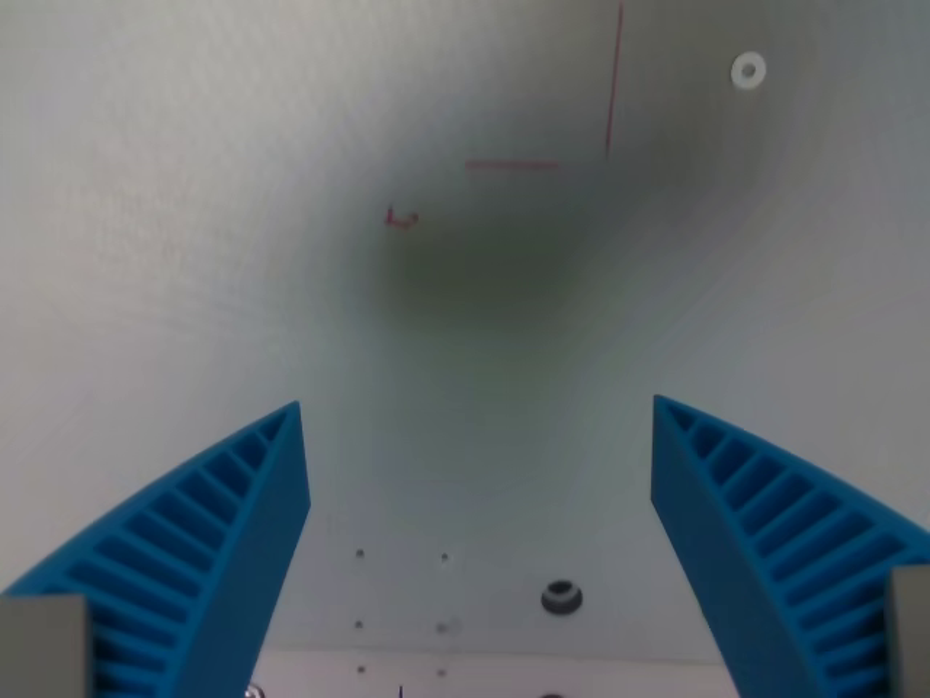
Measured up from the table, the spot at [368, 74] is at 0 millimeters.
